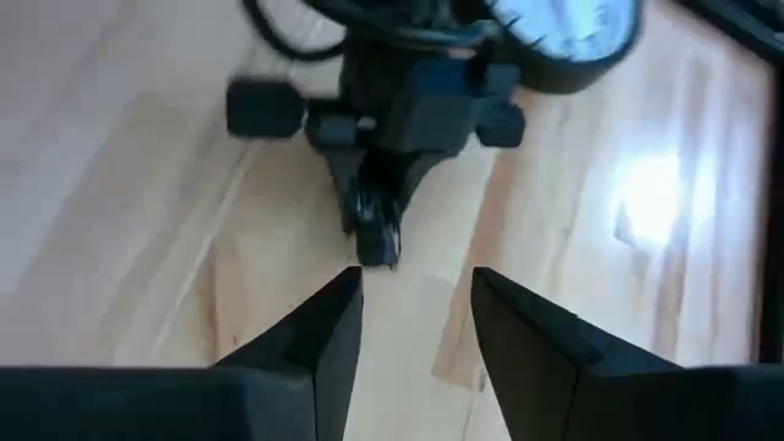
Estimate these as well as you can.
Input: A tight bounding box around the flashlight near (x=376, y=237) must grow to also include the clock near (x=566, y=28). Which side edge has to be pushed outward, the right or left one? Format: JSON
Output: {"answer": "right"}
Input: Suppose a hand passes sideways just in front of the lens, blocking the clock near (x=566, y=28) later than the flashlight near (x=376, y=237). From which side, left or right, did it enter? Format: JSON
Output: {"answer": "left"}
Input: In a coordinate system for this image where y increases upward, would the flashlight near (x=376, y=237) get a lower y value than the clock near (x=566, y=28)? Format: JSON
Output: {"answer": "yes"}
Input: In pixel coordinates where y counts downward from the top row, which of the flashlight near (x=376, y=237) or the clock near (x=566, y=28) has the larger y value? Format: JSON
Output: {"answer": "the flashlight"}
